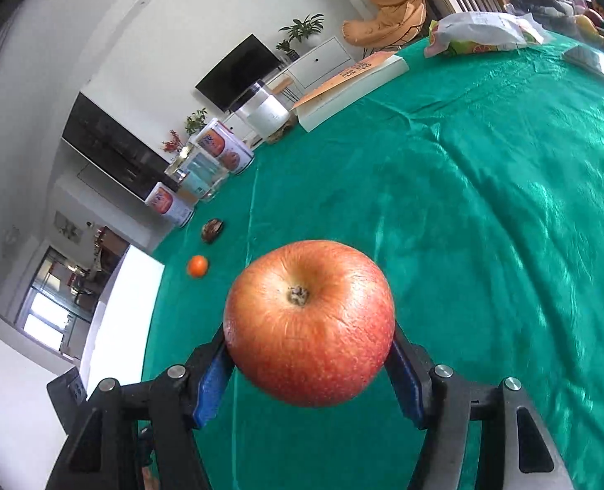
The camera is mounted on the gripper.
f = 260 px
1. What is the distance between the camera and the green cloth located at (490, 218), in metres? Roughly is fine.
0.13
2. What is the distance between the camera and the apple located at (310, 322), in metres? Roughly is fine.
0.07
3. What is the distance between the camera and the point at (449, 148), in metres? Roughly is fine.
0.18
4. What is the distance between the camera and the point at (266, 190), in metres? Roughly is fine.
0.36
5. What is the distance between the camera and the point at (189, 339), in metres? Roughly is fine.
0.29
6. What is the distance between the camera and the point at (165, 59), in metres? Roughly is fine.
2.01
